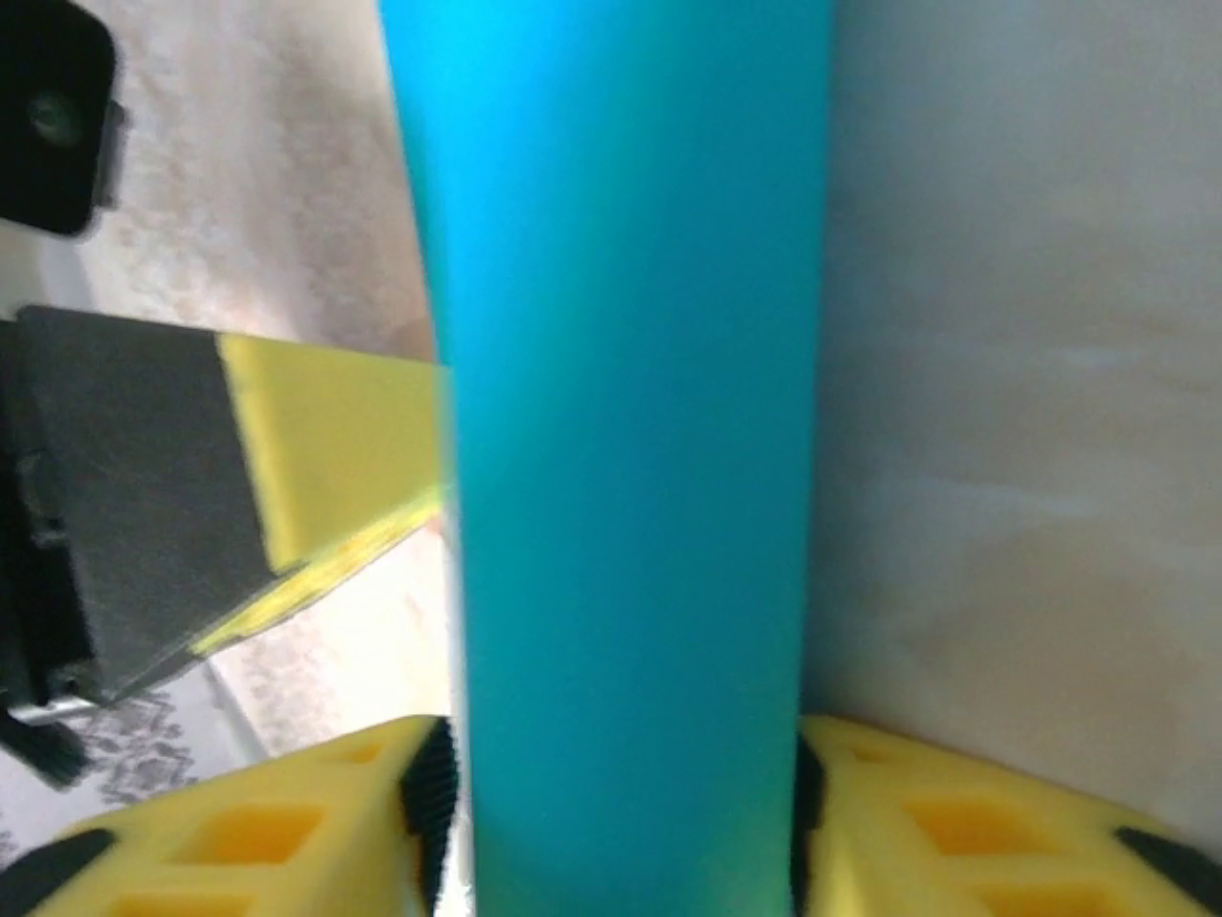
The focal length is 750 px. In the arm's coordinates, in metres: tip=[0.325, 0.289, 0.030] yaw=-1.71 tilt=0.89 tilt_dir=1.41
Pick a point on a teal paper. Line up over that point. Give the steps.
Teal paper: at (617, 157)
Spot straight below the gripper: (728, 680)
Gap right in the image ≈ 0.006 m (measured parallel to the ground, though from here the point appears left of the landing spot)
Gap up in the image ≈ 0.068 m
Image right, in the arm's axes = (cos(yaw), sin(yaw)) = (cos(-1.71), sin(-1.71)) = (-0.139, -0.990)
Image up, in the arm's axes = (-sin(yaw), cos(yaw)) = (0.990, -0.139)
Move = gap right × image right + gap up × image up = 0.006 × (-0.139, -0.990) + 0.068 × (0.990, -0.139) = (0.066, -0.015) m
Target = tip + move = (0.325, 0.289) + (0.066, -0.015) = (0.391, 0.274) m
Distance to move = √(0.066² + (-0.015)²) = 0.068 m
Already lined up (within 0.02 m)? 0.068 ≥ 0.02, so no
